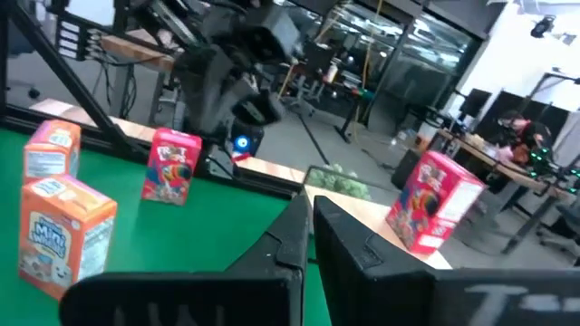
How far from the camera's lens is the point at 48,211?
27.7 cm

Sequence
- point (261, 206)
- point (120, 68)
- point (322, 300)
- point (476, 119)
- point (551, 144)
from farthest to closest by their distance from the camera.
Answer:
point (476, 119) > point (551, 144) > point (120, 68) > point (261, 206) > point (322, 300)

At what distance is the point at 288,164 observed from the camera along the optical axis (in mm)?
2846

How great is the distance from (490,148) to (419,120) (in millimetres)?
1916

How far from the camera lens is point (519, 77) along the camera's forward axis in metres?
3.954

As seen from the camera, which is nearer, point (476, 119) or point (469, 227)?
point (469, 227)

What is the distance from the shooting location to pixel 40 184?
0.283 m

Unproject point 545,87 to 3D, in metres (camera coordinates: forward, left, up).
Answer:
(3.299, -2.896, 0.845)

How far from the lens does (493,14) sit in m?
4.456

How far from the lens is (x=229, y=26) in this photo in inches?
12.14

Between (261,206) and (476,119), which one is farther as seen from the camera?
(476,119)

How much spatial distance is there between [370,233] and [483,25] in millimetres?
5747

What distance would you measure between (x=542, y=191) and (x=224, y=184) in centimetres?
315.1

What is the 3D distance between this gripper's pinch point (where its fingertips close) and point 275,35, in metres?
0.227

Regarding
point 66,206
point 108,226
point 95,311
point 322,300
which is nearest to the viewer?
point 95,311

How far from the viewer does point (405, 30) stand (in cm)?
443.8

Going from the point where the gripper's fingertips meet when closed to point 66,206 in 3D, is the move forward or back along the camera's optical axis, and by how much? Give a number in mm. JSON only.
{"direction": "forward", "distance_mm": 165}

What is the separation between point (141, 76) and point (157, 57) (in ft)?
0.989

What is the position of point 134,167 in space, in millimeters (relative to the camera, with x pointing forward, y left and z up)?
(578, 304, -11)

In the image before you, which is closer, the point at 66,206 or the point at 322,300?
the point at 66,206

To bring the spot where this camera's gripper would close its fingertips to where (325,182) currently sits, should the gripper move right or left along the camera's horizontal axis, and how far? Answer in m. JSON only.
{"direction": "right", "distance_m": 0.060}

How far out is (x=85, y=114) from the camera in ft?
2.188

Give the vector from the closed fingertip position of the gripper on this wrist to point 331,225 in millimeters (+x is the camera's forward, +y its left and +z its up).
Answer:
(-28, -1, 1)

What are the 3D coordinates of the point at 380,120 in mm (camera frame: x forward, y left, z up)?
(4943, -1529, 693)

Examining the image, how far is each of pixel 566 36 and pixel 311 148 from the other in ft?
11.272

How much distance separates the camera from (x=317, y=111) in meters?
4.781

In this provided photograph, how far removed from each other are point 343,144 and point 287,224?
431.8 centimetres
